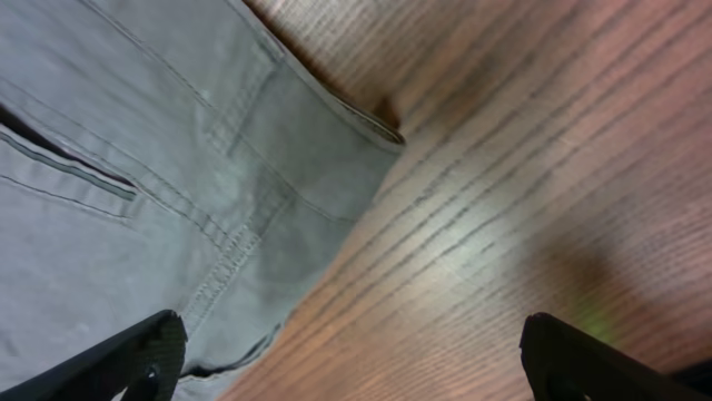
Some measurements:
Do you think the surface at column 327, row 323 or the surface at column 595, row 18 is closer to the camera? Answer in a sentence.

Of the surface at column 327, row 323 and the surface at column 595, row 18, the one in front from the camera's view is the surface at column 595, row 18.

Between the surface at column 110, row 258 and the surface at column 95, row 47, what's closest to the camera? Answer in a sentence.

Of the two, the surface at column 110, row 258 and the surface at column 95, row 47, the one nearest the camera is the surface at column 95, row 47.

What's the z-distance of the surface at column 388, row 247 from the camera? Answer in a sentence.

From the viewpoint of this photo, the surface at column 388, row 247 is 6.5in away.

In this picture, how far from the camera is the surface at column 367, row 37? Answer in a sentence.

From the viewpoint of this photo, the surface at column 367, row 37 is 5.0in away.

Compute the depth of the surface at column 505, row 334 in camera coordinates. Answer in a sentence.

From where the picture was taken, the surface at column 505, row 334 is about 7.1in away.

Tell me how far it is between the surface at column 505, row 334 and the surface at column 110, row 258. Answer in a sentence.

The direct distance between the surface at column 505, row 334 and the surface at column 110, row 258 works out to 7.9in.

